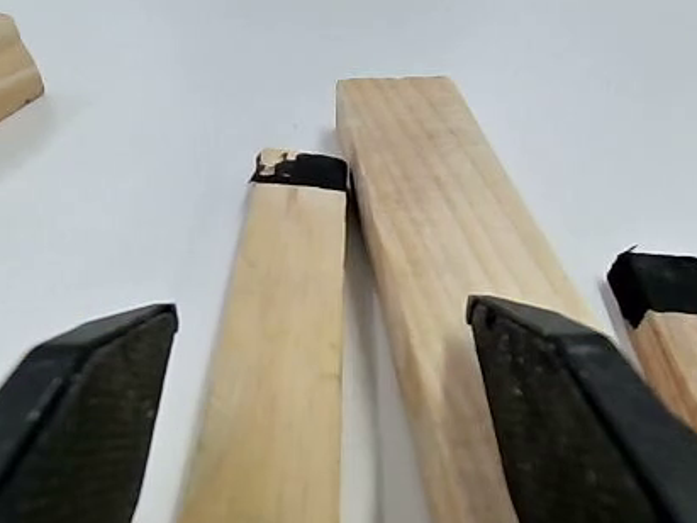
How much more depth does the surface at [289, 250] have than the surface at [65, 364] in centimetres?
6.3
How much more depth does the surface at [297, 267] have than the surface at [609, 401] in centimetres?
6.5
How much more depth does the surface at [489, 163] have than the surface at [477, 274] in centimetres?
3.0
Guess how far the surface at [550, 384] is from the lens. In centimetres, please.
7.1
